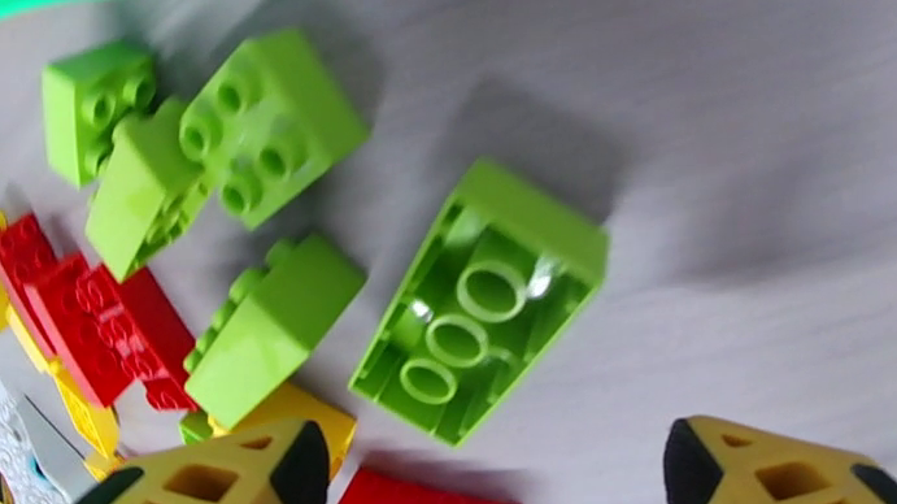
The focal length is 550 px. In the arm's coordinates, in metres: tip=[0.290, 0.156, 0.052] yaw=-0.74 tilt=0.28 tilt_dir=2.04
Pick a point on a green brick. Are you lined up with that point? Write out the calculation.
Green brick: at (483, 298)
Spot straight below the gripper: (537, 388)
Offset right in the image ≈ -0.012 m
Offset up in the image ≈ 0.020 m
Image right, in the arm's axes = (cos(yaw), sin(yaw)) = (cos(-0.74), sin(-0.74)) = (0.738, -0.674)
Image up, in the arm's axes = (-sin(yaw), cos(yaw)) = (0.674, 0.738)
Move = offset right * image right + offset up * image up = -0.012 * (0.738, -0.674) + 0.020 * (0.674, 0.738) = (0.005, 0.023) m
New position = tip + move = (0.290, 0.156) + (0.005, 0.023) = (0.295, 0.179) m
Length of the move = sqrt(0.005^2 + 0.023^2) = 0.024 m
Lined up (within 0.02 m)? 0.024 >= 0.02, so no
